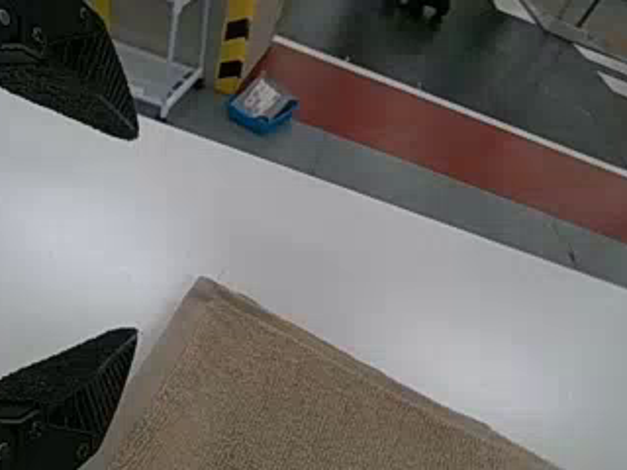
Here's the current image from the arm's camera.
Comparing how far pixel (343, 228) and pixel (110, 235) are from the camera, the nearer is pixel (110, 235).
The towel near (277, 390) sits 258 mm from the camera.
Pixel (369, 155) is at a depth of 2049 mm.
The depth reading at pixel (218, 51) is 1896 mm.
